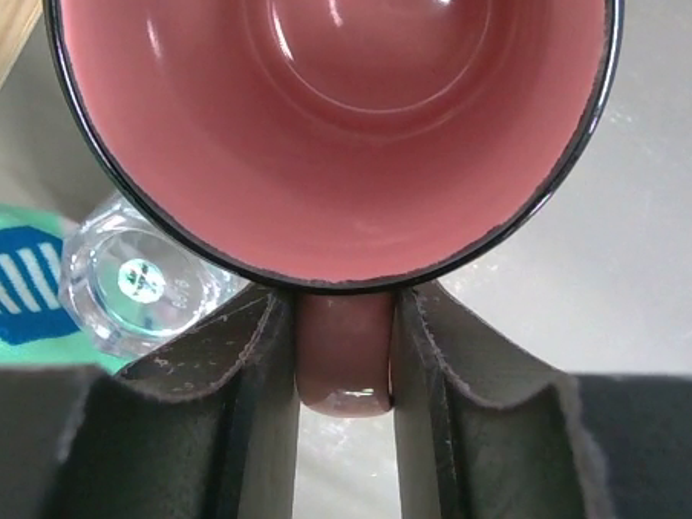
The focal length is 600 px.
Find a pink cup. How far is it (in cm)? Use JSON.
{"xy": [334, 29], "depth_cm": 13.0}
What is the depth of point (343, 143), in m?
0.13
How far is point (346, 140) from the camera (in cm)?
12.7
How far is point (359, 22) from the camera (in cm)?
12.9
